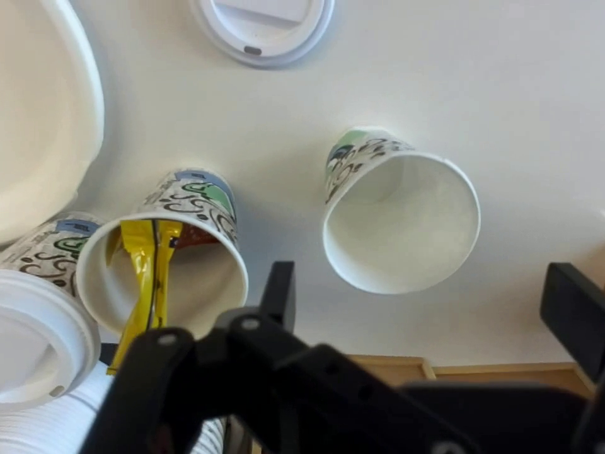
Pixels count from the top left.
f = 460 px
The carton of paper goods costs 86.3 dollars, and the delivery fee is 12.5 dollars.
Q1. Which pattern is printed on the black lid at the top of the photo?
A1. The lid at the top of the photo is white rather than black, and no printed pattern is visible on it.

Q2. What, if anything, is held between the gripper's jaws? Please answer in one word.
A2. Nothing

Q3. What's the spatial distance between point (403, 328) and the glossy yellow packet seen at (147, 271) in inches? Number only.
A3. 10.4

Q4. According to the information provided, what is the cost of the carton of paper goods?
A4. The carton of paper goods costs 86.3 dollars.

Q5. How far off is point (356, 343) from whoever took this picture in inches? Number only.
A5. 17.1

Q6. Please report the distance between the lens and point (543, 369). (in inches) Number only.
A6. 18.1

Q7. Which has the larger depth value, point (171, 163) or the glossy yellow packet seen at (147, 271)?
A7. point (171, 163)

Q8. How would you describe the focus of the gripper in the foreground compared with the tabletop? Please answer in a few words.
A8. Slightly blurred gripper, clearer tabletop

